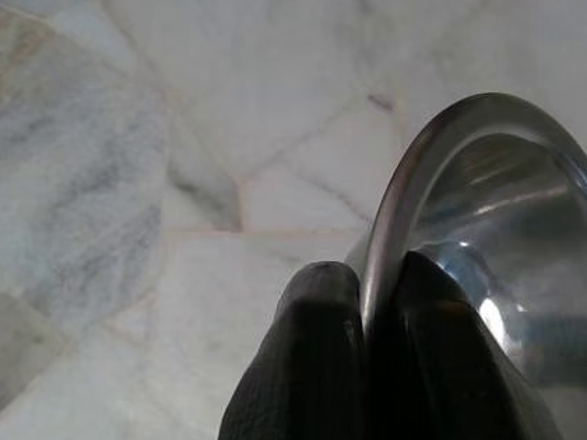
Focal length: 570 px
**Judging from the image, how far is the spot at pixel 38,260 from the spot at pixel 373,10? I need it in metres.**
0.542 m

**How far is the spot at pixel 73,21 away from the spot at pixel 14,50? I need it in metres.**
0.093 m

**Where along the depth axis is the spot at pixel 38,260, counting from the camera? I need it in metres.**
0.760 m

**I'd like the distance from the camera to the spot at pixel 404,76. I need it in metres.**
0.704 m

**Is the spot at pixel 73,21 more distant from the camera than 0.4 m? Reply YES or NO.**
YES

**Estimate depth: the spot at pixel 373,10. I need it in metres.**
0.722 m

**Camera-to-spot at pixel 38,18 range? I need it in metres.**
0.829 m

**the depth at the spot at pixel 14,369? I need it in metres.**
0.747 m

